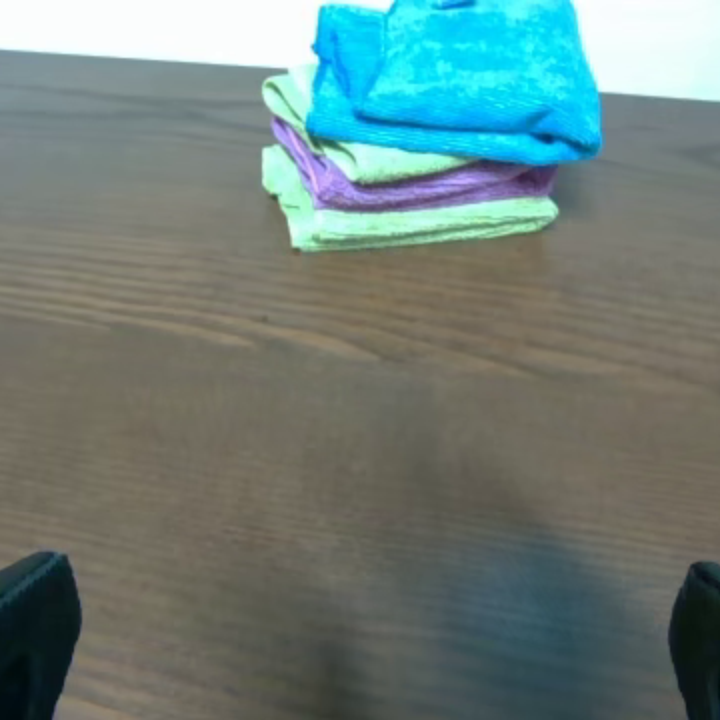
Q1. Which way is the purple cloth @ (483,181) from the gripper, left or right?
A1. right

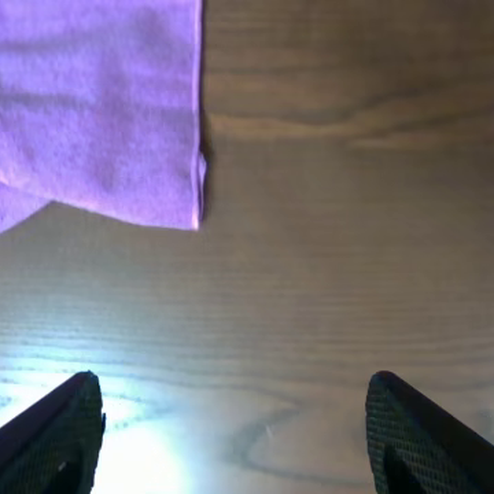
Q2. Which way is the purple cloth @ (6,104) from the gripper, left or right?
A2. left

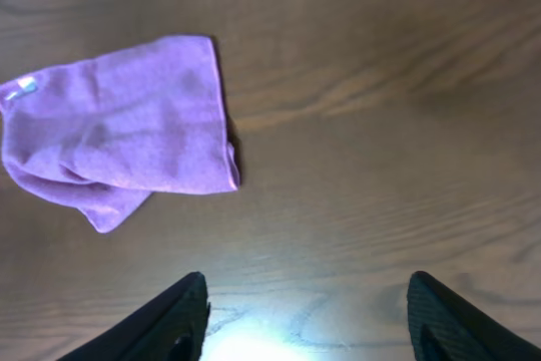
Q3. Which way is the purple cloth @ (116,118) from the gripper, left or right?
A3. left

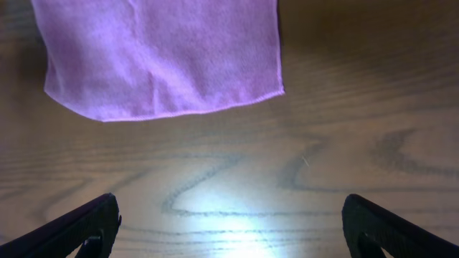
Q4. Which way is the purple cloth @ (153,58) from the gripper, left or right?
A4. left

